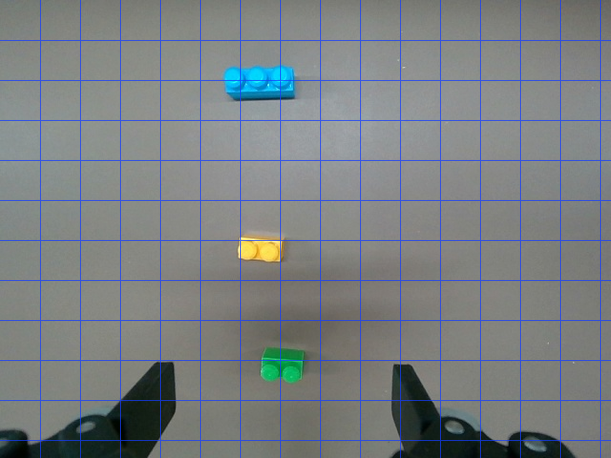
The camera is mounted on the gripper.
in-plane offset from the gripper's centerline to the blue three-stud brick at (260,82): 2.2in left and 9.4in up
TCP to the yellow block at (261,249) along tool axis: 14.4in
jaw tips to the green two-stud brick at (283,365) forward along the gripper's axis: 15.0in
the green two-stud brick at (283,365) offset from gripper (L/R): 1.1in left
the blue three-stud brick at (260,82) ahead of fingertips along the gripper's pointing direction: 14.3in
